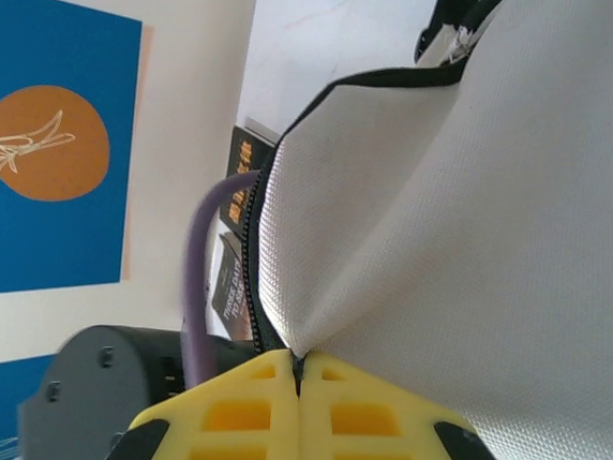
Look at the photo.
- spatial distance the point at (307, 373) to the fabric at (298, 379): 0.2 cm
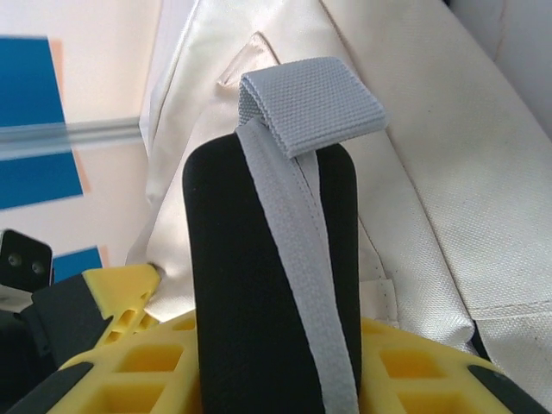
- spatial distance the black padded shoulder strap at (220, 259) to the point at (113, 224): 69.7 cm
